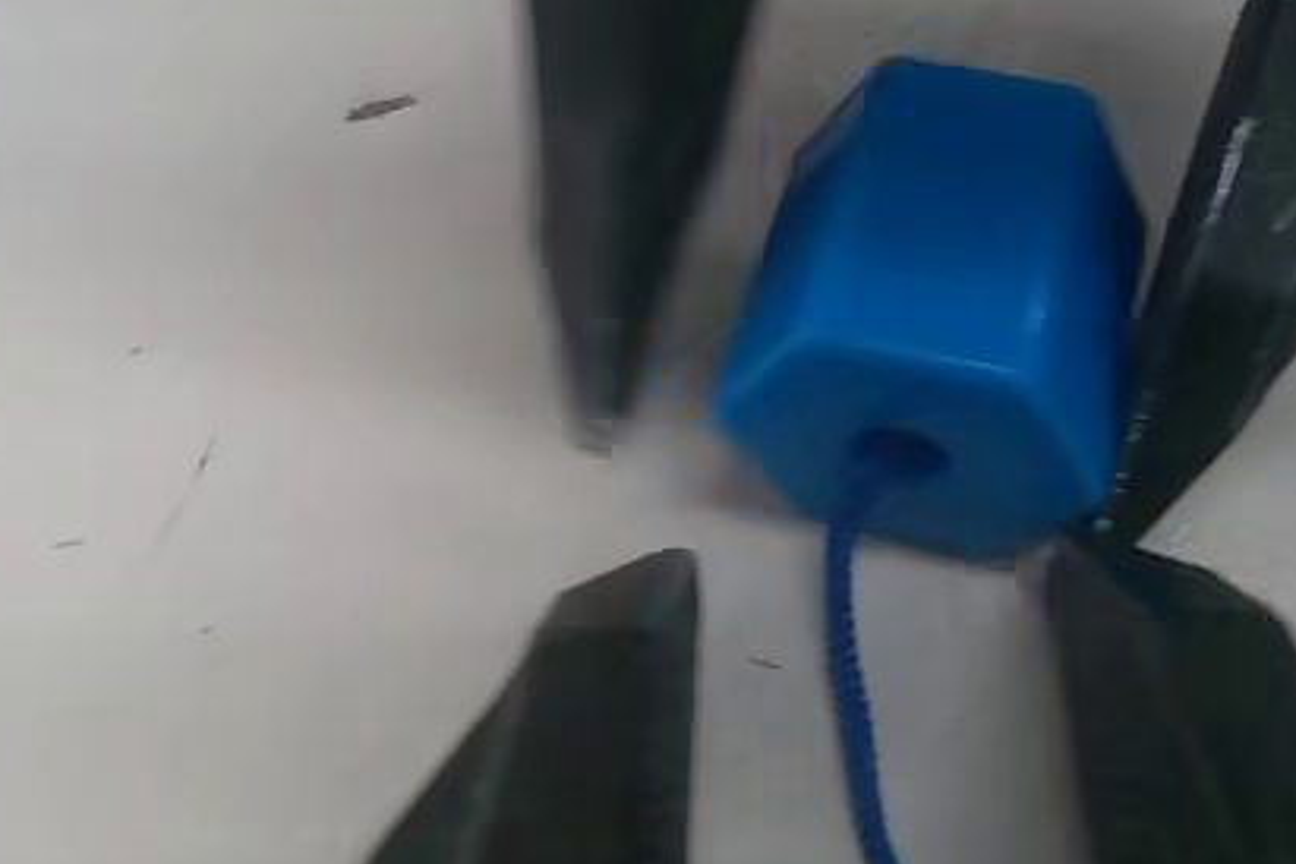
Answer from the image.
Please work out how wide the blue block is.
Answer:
2.9 centimetres.
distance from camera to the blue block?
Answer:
9.0 centimetres.
